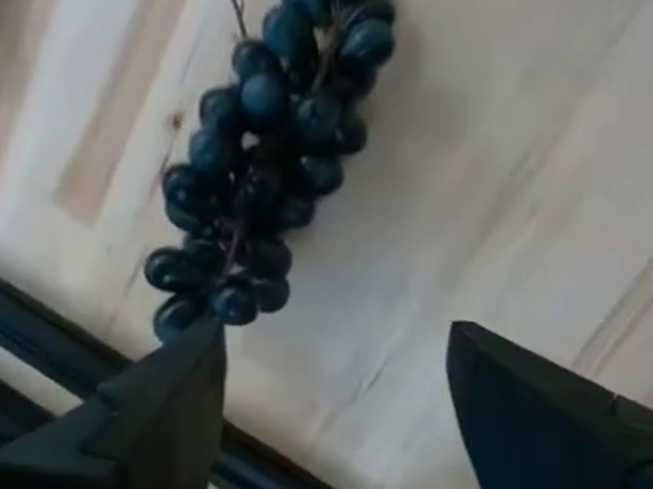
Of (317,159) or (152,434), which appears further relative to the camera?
(317,159)

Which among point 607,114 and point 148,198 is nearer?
point 607,114

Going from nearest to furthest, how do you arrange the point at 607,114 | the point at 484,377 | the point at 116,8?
the point at 484,377, the point at 607,114, the point at 116,8

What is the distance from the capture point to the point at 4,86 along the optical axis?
0.260 m

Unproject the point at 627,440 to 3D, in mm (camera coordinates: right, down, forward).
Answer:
(33, 22, 65)

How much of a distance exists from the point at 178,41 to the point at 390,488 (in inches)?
8.50

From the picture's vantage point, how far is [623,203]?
8.55 inches

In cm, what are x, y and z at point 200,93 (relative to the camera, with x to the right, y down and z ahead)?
(-5.4, -6.4, 24.2)

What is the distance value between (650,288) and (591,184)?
0.046m

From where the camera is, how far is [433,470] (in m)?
0.253

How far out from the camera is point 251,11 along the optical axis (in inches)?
9.09

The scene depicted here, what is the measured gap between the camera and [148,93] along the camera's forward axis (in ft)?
0.808

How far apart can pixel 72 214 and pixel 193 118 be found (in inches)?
3.04

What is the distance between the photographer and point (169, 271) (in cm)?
21.6

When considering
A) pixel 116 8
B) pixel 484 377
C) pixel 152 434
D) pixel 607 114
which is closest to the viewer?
pixel 152 434

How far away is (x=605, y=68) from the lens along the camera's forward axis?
210mm

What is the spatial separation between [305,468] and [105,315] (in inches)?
4.69

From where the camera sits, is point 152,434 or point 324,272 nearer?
point 152,434

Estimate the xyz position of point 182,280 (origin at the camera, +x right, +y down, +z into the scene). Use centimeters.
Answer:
(-5.5, 1.3, 21.6)

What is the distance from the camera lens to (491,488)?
0.090 metres

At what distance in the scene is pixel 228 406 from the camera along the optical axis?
26.8cm

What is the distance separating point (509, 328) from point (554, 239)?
3.9 centimetres

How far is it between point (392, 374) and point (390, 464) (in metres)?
0.043
